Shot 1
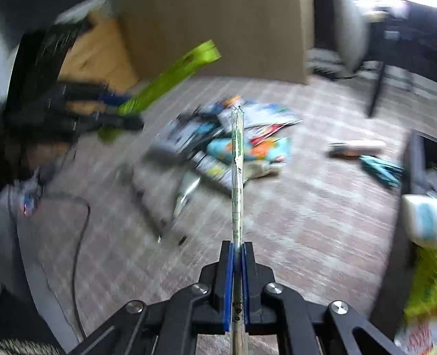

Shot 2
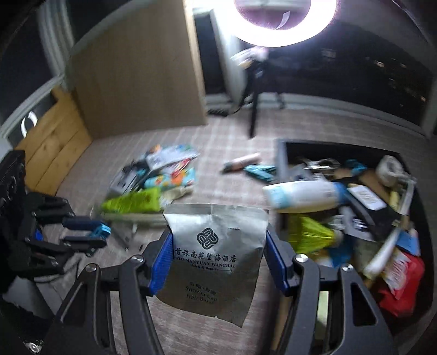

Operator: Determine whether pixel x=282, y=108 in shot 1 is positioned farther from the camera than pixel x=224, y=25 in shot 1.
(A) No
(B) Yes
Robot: A
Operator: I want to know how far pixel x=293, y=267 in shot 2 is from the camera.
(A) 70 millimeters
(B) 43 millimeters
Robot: A
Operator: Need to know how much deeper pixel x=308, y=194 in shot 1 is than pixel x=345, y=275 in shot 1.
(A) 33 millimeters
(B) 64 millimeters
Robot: B
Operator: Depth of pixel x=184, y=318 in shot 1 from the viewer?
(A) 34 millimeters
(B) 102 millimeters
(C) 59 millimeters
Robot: C
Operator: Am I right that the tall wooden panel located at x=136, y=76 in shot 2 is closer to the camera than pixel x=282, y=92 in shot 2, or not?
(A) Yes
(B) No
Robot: A
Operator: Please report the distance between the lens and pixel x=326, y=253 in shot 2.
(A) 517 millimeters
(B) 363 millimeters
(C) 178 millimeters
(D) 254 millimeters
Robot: C
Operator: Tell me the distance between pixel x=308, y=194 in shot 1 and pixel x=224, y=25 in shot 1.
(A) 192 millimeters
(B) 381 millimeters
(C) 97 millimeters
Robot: B
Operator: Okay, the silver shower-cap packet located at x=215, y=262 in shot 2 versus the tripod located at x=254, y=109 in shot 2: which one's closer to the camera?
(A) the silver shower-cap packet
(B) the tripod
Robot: A
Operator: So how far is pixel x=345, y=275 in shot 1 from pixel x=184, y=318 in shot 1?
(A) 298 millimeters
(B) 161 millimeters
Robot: B
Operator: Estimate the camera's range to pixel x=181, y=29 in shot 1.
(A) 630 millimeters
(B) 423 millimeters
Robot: B
